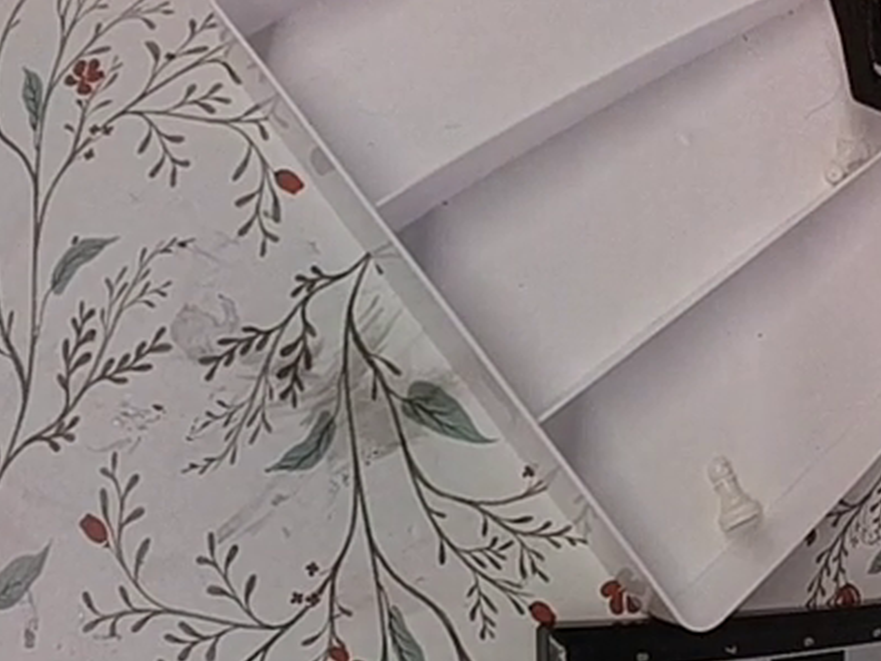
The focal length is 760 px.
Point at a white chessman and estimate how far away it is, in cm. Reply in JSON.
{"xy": [739, 512], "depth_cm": 24.9}
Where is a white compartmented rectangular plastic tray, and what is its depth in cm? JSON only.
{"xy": [575, 103], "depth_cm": 26.2}
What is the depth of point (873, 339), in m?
0.285
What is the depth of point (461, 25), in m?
0.266
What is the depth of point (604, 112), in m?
0.273
